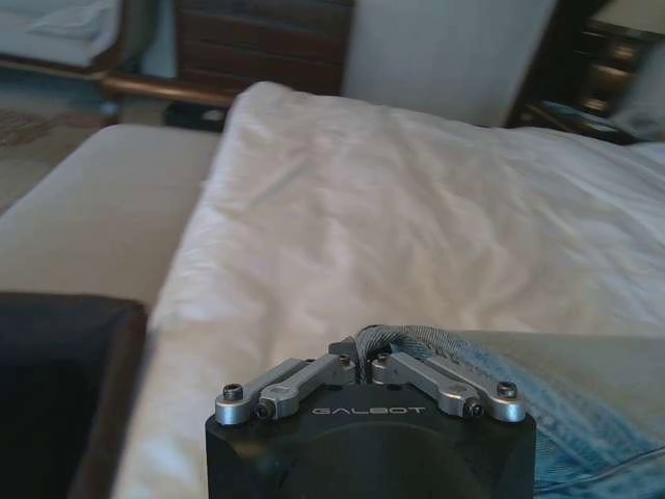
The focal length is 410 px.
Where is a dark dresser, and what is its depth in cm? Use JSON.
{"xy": [236, 44], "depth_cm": 268.5}
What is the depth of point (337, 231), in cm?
75.0
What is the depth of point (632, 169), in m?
1.27
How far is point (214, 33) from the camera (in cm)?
263.8
